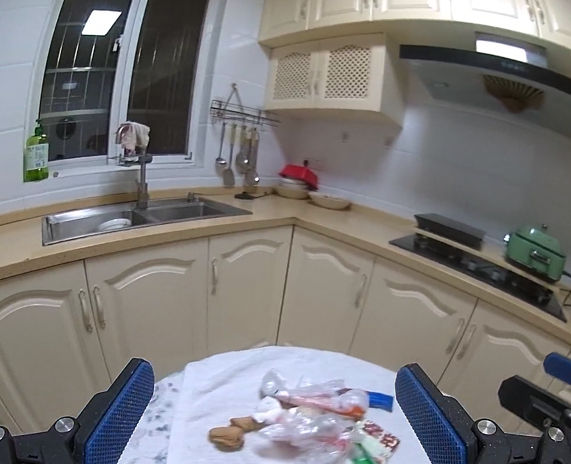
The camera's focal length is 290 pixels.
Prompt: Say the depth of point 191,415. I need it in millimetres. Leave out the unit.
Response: 336

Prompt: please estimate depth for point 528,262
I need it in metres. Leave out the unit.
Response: 0.848

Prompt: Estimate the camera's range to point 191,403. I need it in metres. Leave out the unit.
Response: 0.358

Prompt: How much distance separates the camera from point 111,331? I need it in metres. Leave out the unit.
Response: 0.837

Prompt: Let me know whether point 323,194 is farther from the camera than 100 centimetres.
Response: yes

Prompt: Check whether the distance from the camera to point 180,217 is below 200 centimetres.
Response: yes

